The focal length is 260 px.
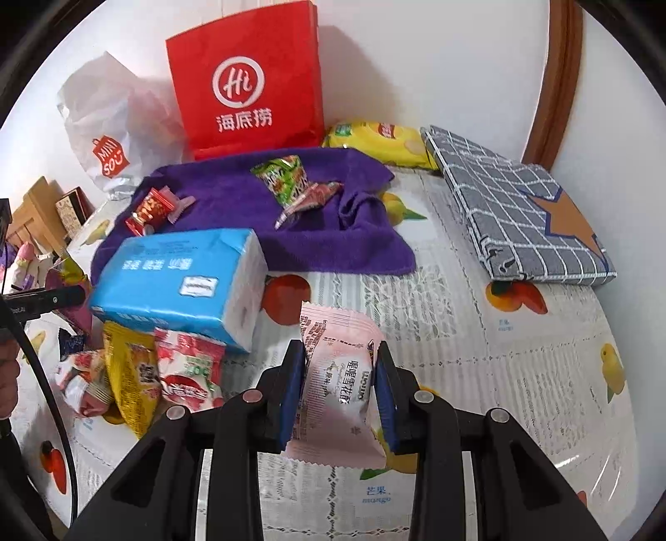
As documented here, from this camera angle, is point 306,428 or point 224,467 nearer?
point 224,467

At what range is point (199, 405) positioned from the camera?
143mm

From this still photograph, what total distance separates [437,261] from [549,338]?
14.2 cm

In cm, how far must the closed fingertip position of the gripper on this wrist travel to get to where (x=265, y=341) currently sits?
8.7

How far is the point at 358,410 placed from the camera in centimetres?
10.1

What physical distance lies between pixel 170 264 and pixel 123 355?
77 mm

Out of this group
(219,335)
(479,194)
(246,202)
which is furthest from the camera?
(246,202)

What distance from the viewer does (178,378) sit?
5.44 inches

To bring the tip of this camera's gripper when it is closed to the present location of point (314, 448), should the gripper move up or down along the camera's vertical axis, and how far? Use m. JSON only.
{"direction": "down", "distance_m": 0.037}

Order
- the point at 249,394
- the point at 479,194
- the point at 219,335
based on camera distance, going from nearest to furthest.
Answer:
the point at 249,394, the point at 219,335, the point at 479,194

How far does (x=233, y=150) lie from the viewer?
0.354 m

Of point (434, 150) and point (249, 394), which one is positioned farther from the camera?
point (434, 150)

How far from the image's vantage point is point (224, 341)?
161mm

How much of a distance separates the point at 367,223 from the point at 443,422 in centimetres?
18.5

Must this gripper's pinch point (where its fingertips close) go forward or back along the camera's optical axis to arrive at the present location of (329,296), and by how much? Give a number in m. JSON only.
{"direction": "forward", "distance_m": 0.091}

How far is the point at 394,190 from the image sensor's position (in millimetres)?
321

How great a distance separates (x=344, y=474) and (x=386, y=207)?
0.906 feet

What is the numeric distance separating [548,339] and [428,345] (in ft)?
0.431

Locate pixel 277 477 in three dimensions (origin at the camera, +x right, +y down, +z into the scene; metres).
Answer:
(-0.038, 0.123, 0.125)

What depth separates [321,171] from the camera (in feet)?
1.142

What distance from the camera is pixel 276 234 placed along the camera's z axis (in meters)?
0.213

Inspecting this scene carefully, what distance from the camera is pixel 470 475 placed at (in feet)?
0.388

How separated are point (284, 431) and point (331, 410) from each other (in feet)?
0.113

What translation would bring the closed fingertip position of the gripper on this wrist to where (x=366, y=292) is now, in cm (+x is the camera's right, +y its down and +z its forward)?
(2.3, -2.9, 9.2)

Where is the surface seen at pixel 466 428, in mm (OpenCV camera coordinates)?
(41, 46, 65)

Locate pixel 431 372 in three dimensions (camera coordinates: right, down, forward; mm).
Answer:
(69, 66, 174)
